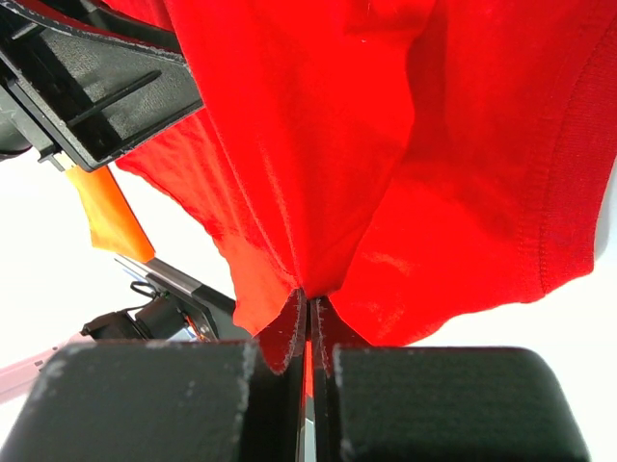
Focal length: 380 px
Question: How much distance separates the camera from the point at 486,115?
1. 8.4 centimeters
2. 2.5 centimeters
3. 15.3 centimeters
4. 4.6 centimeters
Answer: 3

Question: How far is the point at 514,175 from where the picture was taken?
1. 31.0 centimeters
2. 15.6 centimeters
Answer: 2

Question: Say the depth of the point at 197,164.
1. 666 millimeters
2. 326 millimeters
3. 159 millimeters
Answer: 2

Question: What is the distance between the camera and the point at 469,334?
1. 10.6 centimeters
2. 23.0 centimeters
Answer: 2

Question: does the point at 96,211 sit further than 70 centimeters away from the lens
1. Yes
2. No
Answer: 2

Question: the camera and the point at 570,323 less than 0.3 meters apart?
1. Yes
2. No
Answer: 1

